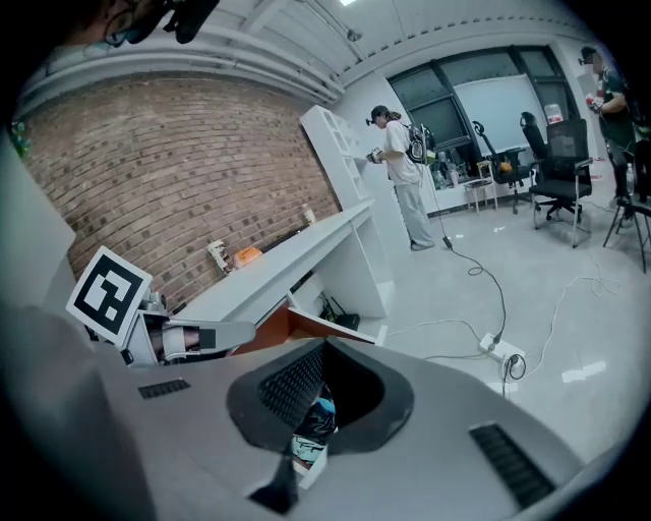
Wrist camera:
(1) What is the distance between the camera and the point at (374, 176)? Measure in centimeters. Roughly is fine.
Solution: Somewhere near 208 cm.
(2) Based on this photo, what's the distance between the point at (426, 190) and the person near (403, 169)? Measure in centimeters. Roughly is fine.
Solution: 119 cm or so.
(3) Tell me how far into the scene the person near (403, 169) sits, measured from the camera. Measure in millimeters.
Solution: Roughly 1236 mm.
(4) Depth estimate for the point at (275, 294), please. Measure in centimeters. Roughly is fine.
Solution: The depth is 39 cm.
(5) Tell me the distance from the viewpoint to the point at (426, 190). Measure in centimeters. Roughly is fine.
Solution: It's 203 cm away.
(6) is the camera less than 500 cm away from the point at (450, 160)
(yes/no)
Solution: Yes.
